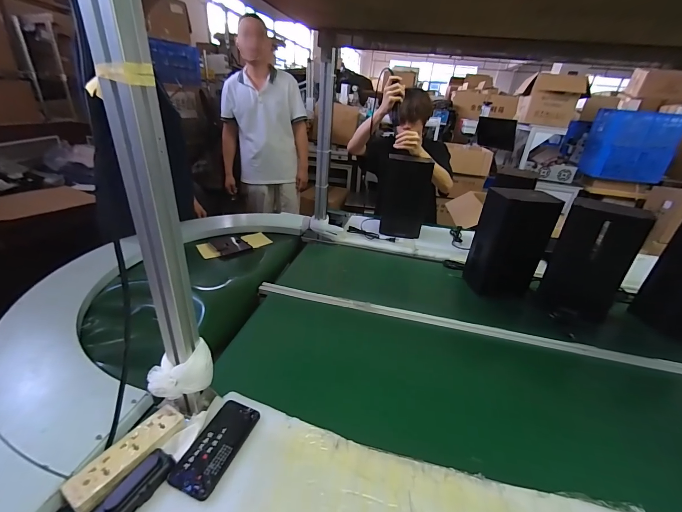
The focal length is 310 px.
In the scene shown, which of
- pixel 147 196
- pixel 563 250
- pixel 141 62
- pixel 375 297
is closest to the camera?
pixel 141 62

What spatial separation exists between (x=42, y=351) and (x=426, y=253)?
122.6 centimetres

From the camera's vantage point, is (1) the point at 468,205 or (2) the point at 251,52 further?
(1) the point at 468,205

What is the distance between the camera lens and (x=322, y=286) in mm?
1298

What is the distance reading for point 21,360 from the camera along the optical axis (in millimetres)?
669

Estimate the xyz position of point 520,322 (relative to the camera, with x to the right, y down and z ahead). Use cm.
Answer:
(65.5, 24.4, 113.1)

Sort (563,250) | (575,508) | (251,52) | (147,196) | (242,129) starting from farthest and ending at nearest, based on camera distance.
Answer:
(242,129)
(251,52)
(563,250)
(575,508)
(147,196)

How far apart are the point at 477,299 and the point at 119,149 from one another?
1.16m

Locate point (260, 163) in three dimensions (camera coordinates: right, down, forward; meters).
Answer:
(-0.524, -0.606, 2.031)

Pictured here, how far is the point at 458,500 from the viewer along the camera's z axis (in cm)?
50.2

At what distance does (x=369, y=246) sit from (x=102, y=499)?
1.09 metres

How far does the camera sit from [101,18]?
1.021 feet

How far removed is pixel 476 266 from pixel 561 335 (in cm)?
36.0

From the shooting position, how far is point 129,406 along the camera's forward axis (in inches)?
22.70

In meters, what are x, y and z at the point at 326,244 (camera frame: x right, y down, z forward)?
(-0.065, -0.051, 1.346)

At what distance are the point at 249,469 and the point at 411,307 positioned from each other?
909mm

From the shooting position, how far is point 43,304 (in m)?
0.80

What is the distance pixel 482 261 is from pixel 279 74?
1.63 m

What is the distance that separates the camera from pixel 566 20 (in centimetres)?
80.7

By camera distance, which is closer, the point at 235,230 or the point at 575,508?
the point at 575,508

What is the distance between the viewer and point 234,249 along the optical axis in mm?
1245

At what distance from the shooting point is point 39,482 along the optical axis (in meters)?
0.46

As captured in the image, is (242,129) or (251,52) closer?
(251,52)
